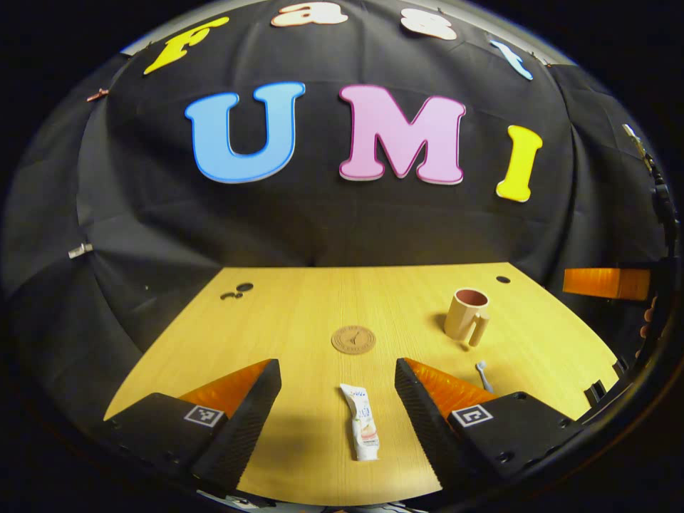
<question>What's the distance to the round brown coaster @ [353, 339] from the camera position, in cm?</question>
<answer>43.4 centimetres from the camera.</answer>
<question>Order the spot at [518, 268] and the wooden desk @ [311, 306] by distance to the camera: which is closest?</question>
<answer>The wooden desk @ [311, 306] is closest.</answer>
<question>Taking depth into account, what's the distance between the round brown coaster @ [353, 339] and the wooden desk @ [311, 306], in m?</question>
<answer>About 0.156 metres apart.</answer>
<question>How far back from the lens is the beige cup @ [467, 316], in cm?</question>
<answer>38.7 centimetres.</answer>
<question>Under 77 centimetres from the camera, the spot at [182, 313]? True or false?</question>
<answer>True</answer>
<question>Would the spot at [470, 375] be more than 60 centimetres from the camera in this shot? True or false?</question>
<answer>False</answer>
